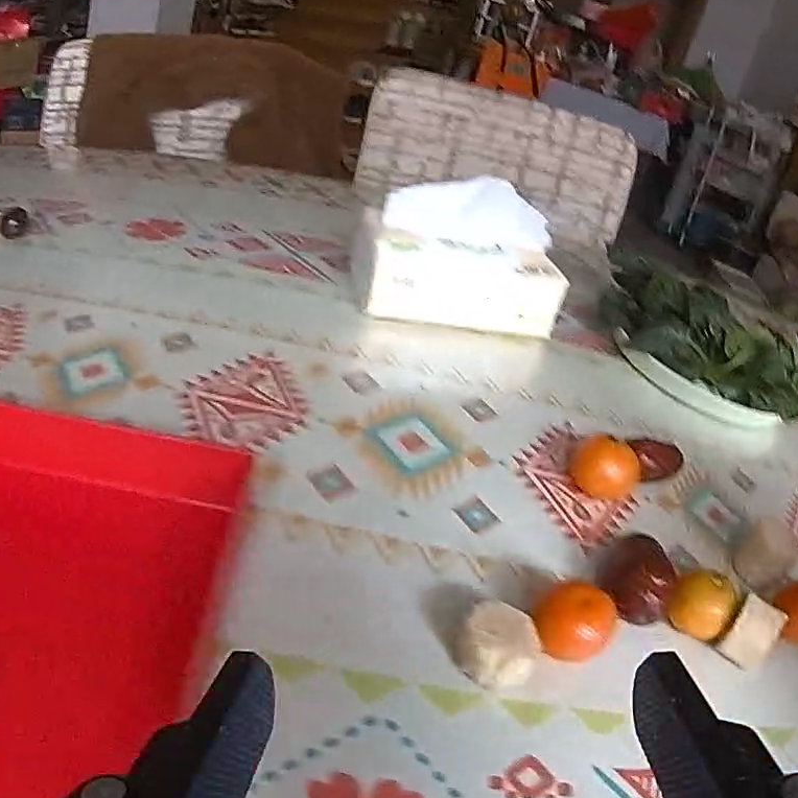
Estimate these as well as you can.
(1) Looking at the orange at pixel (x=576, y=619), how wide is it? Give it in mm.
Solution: 33
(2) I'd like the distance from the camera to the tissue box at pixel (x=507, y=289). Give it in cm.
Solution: 42.8
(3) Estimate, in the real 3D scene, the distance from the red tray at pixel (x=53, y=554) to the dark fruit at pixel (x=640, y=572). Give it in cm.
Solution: 24.7
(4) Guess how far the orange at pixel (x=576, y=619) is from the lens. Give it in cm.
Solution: 24.3
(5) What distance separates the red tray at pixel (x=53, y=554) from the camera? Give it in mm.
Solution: 222
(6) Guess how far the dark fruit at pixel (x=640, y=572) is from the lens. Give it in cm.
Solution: 26.9
